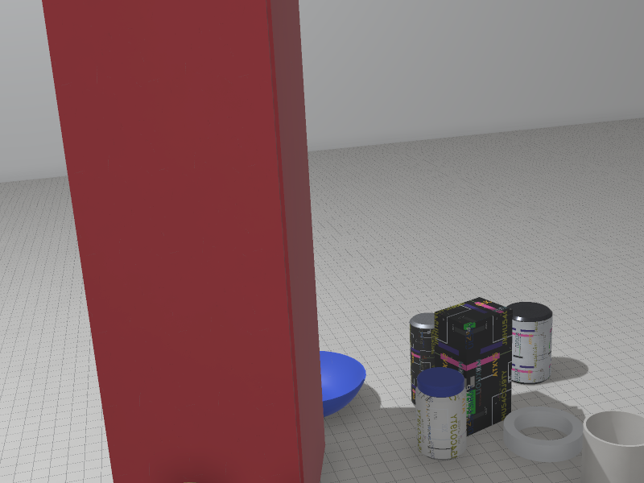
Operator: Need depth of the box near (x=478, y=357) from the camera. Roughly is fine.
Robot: 4ft.
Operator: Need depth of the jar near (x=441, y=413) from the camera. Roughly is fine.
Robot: 3ft.
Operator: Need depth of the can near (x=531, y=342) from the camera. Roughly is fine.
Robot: 4ft.
